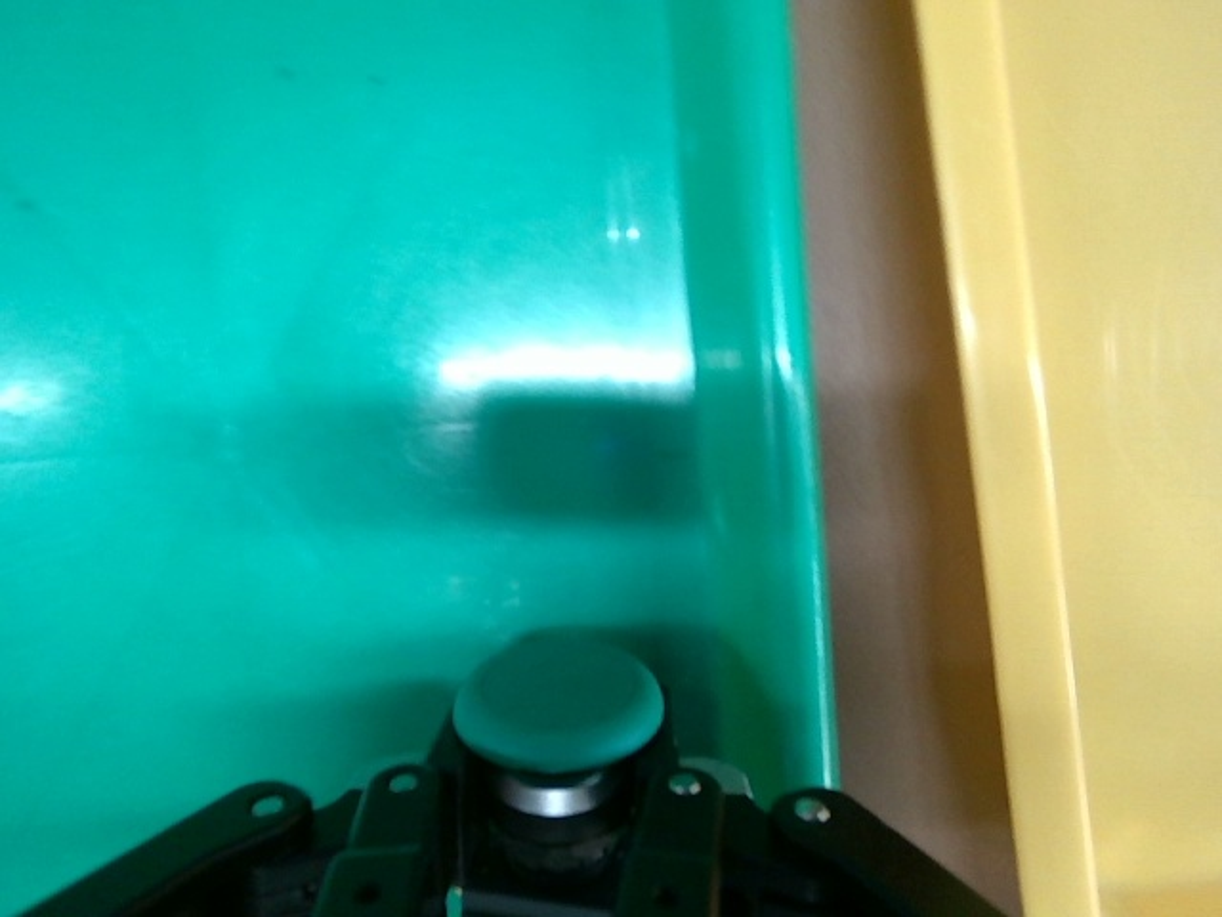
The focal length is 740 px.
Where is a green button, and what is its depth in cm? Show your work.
Location: (558, 705)
Opposite edges: (455, 704), (663, 704)
Apparent size = 663 − 455 = 208 px
Real size ≈ 3.7 cm
Depth = focal length × real size ÷ apparent size = 740 × 3.7 ÷ 208 = 13.2 cm
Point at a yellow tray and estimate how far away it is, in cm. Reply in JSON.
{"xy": [1075, 113], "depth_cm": 15.8}
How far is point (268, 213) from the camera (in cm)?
16.3
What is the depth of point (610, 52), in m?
0.159
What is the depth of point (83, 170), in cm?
16.3
